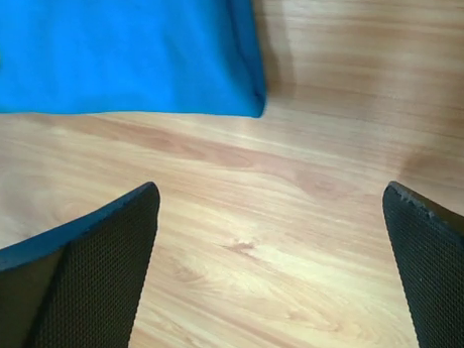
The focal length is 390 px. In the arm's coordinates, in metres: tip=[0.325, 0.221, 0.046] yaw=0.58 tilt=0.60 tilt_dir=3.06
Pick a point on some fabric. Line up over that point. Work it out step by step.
Fabric: at (99, 5)
Going straight down, the gripper lands at: (303, 159)
Gap right in the picture ≈ -0.085 m
Gap up in the picture ≈ 0.062 m
Picture right, in the arm's axes = (cos(yaw), sin(yaw)) = (cos(0.58), sin(0.58)) = (0.836, 0.548)
Picture up, in the arm's axes = (-sin(yaw), cos(yaw)) = (-0.548, 0.836)
Move = gap right * picture right + gap up * picture up = -0.085 * (0.836, 0.548) + 0.062 * (-0.548, 0.836) = (-0.105, 0.005) m
New position = tip + move = (0.325, 0.221) + (-0.105, 0.005) = (0.220, 0.226) m
Distance to move = sqrt((-0.105)^2 + 0.005^2) = 0.105 m
Lined up before the move (within 0.02 m)? 0.105 >= 0.02, so no
